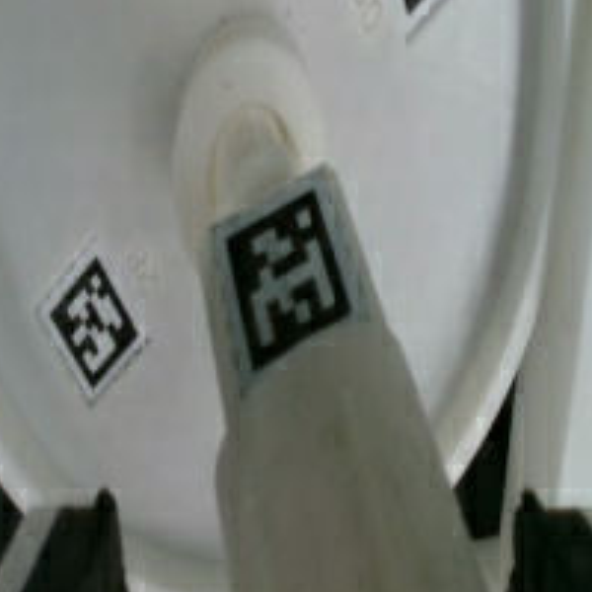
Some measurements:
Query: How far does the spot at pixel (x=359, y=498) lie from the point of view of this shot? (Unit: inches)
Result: 2.9
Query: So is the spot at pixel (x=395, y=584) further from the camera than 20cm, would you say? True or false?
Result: false
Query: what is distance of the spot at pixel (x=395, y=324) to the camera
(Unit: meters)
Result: 0.170
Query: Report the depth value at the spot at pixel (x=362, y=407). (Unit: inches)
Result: 3.2
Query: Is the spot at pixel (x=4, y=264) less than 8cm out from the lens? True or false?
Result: false
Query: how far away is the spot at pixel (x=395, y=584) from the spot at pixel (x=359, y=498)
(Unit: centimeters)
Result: 0.9
